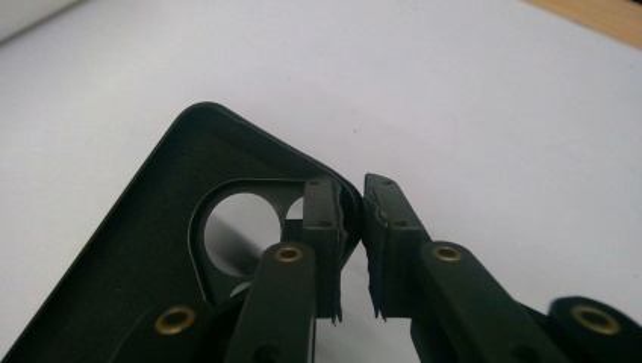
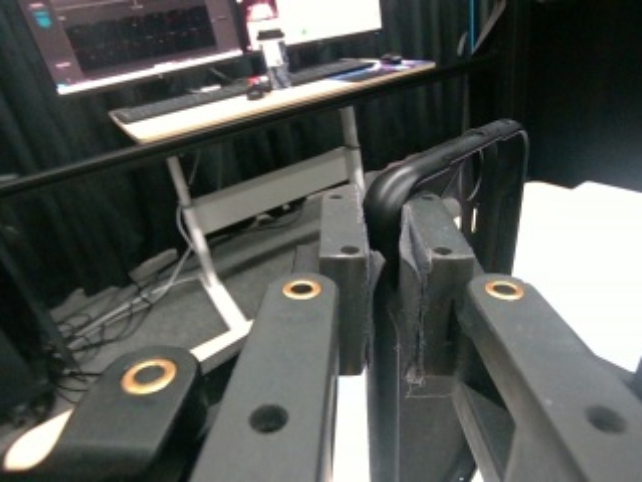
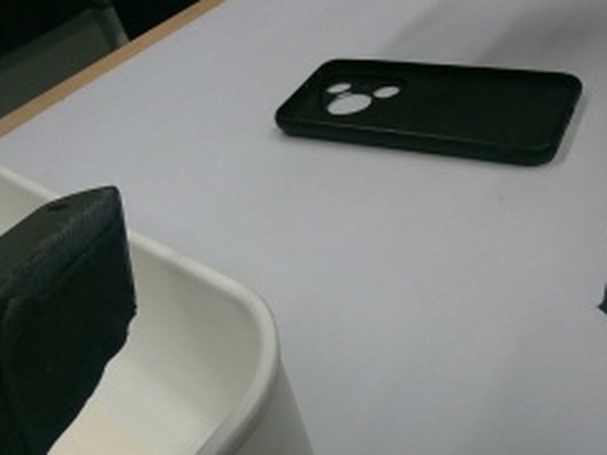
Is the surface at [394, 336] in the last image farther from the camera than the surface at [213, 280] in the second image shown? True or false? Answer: false
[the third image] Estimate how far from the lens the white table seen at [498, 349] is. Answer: approximately 19.1 cm
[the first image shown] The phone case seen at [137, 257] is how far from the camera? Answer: approximately 9.2 cm
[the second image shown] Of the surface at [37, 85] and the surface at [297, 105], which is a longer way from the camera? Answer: the surface at [37, 85]
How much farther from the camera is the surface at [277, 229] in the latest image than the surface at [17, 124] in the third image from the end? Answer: 8.9 cm
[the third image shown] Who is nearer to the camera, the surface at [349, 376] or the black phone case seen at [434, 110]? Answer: the surface at [349, 376]
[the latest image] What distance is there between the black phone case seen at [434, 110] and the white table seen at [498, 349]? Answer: approximately 16.9 cm
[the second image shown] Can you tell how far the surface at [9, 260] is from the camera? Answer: approximately 120.9 cm
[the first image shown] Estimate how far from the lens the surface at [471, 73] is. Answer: approximately 21.7 cm
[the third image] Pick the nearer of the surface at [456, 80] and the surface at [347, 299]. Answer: the surface at [347, 299]
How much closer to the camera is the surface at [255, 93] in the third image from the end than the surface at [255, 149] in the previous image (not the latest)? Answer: 187.7 cm
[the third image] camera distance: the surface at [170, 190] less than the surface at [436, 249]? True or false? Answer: false
